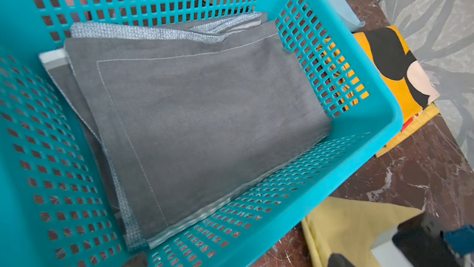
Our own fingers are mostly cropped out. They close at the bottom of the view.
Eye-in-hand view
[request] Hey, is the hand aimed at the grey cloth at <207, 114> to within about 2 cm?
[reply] No.
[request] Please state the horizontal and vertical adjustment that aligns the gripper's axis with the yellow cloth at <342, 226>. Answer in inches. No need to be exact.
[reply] right by 6 and down by 5
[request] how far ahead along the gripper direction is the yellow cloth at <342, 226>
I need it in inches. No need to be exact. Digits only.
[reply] 6
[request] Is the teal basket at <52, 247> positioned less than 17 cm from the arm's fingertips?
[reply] Yes.
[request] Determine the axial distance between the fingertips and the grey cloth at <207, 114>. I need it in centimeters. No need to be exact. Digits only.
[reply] 17
